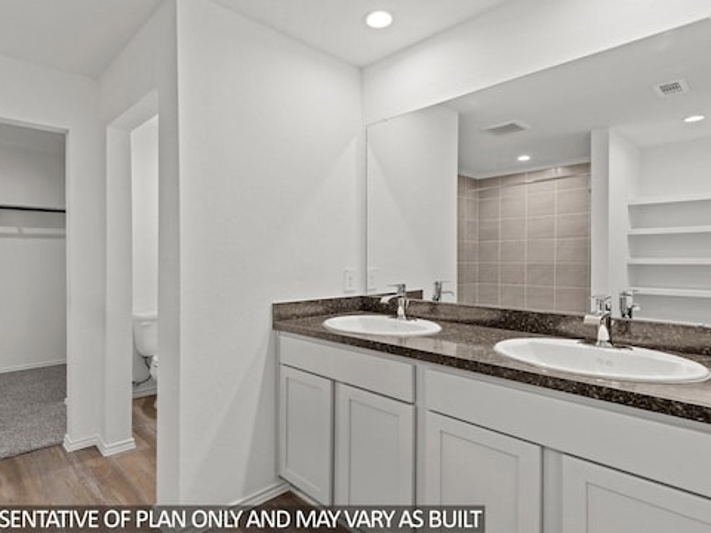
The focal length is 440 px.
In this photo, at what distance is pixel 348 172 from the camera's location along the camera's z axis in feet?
8.32

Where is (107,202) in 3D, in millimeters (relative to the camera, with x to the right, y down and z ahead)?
(-1504, -390, 2600)

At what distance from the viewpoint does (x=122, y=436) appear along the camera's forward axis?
8.74 ft

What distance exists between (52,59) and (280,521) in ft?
9.06

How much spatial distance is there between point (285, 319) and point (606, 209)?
4.93 ft

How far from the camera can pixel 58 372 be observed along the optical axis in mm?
4271

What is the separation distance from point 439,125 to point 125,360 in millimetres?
2329

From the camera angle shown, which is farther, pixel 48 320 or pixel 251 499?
pixel 48 320

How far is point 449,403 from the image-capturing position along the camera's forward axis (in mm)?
1497

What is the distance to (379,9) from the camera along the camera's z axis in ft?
6.59

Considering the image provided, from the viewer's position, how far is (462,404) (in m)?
1.46

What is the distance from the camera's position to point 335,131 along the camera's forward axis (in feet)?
8.07

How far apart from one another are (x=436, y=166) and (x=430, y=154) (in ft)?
0.24

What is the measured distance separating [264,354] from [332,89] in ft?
4.87

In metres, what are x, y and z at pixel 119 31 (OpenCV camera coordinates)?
(-1.19, -1.19, 2.17)

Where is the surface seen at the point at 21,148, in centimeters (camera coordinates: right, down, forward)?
(-338, -119, 430)

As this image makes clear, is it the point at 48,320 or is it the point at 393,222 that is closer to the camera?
the point at 393,222

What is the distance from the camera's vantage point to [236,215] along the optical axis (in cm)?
201

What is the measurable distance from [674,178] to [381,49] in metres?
1.52

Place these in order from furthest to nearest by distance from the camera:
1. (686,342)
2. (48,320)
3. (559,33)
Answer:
(48,320) → (559,33) → (686,342)

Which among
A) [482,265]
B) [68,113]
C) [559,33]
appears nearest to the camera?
[559,33]

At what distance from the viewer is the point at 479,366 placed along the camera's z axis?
1.40 m

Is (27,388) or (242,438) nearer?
(242,438)
